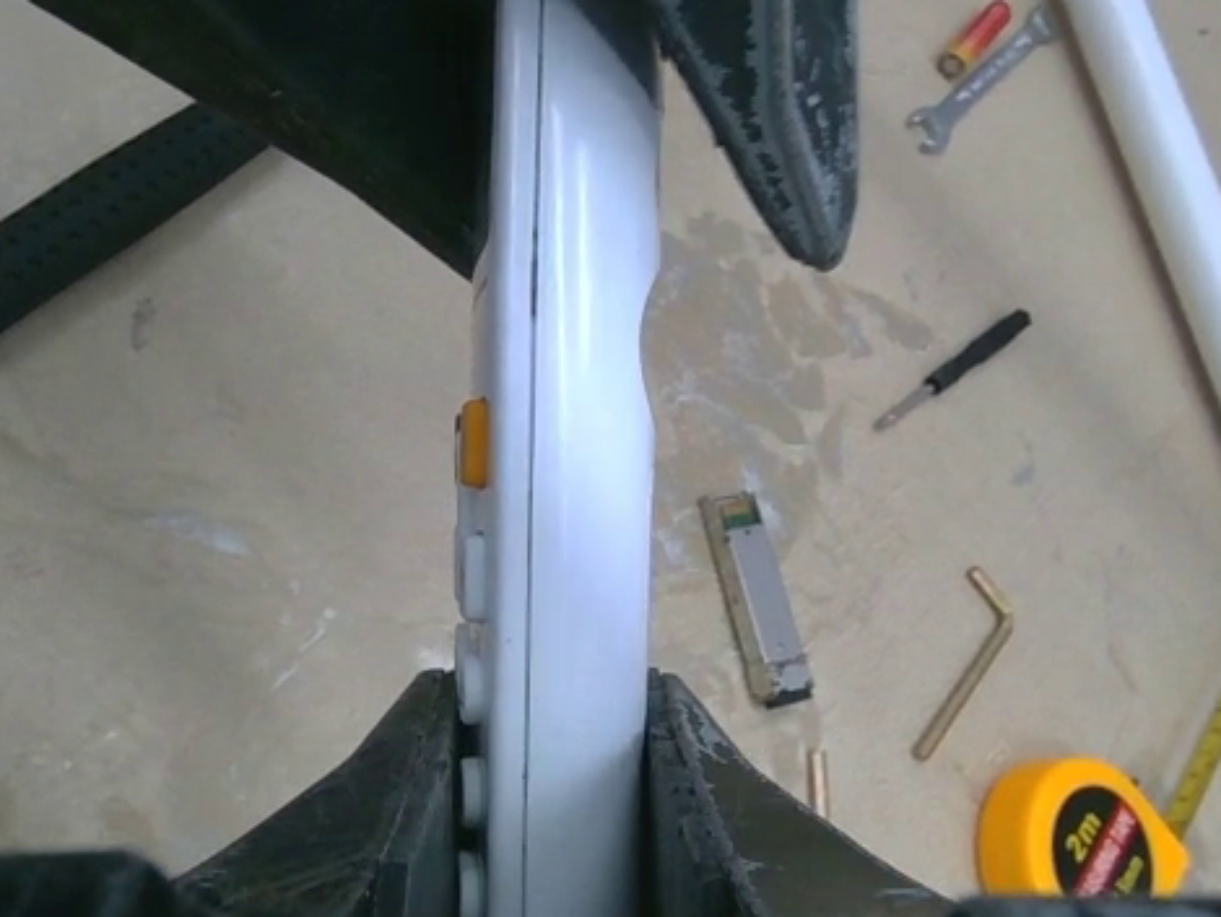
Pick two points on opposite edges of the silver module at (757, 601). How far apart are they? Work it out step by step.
Physical span ~ 5.7 cm
Edge pixels: (727, 496), (786, 703)
Span in the image = sqrt((786 - 727)**2 + (703 - 496)**2) = 215 px
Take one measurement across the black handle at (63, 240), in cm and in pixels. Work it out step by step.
Physical span ~ 1.9 cm
Edge pixels: (37, 198), (87, 277)
Span in the image = sqrt((87 - 37)**2 + (277 - 198)**2) = 93 px
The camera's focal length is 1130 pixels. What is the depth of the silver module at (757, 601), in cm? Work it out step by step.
Distance from the camera = focal length * physical span / span in the image = 1130 * 5.7 / 215 = 30.0 cm
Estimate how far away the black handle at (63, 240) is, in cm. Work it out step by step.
Distance from the camera = focal length * physical span / span in the image = 1130 * 1.9 / 93 = 23.1 cm
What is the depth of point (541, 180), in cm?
11.2
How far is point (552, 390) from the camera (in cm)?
11.3
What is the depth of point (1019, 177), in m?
0.40
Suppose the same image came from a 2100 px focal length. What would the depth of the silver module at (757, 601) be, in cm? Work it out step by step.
Distance from the camera = focal length * physical span / span in the image = 2100 * 5.7 / 215 = 55.7 cm
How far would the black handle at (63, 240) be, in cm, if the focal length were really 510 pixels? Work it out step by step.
Distance from the camera = focal length * physical span / span in the image = 510 * 1.9 / 93 = 10.4 cm
